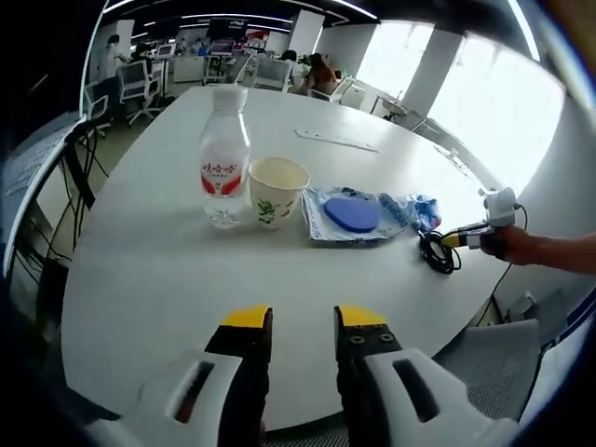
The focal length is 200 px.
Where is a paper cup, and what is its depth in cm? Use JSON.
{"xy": [277, 179], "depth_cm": 25.6}
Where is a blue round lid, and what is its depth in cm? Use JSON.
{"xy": [355, 214], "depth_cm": 32.2}
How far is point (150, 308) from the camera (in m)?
0.148
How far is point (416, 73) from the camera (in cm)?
206.7
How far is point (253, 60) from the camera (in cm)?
179.0
